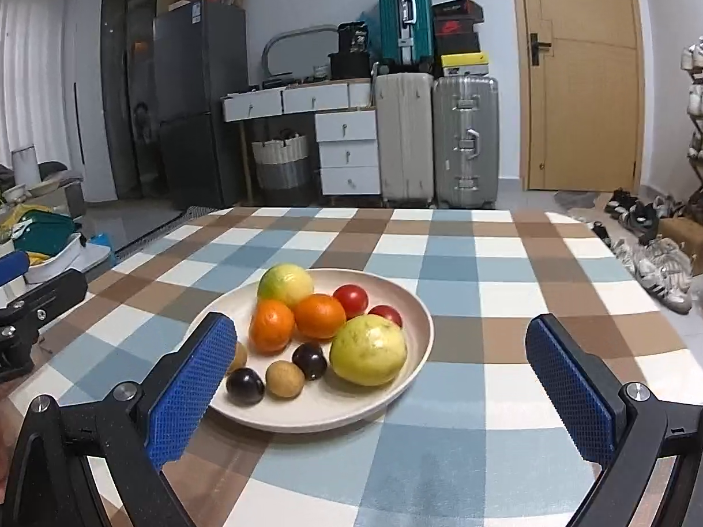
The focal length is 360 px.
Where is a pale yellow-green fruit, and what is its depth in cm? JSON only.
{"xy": [369, 346], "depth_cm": 21.1}
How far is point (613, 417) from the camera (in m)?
0.056
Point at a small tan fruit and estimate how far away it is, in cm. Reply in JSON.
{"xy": [282, 377], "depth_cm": 20.8}
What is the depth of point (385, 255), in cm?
44.0
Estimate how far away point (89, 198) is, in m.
2.632
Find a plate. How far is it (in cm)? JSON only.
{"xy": [327, 403], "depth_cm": 21.2}
